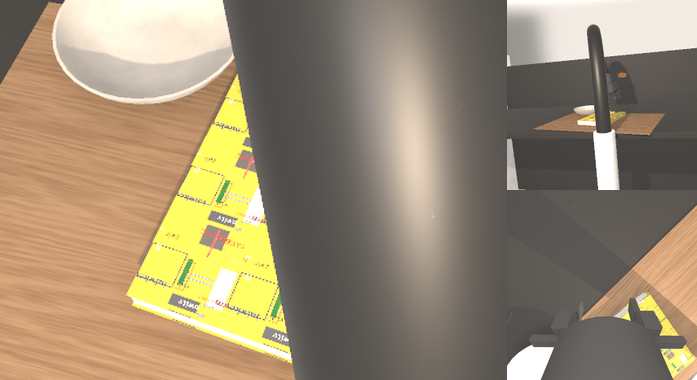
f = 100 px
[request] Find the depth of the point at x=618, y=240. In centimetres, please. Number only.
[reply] 20.6
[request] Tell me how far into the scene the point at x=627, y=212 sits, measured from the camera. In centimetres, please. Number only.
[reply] 19.9
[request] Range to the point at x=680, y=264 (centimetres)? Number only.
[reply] 23.4
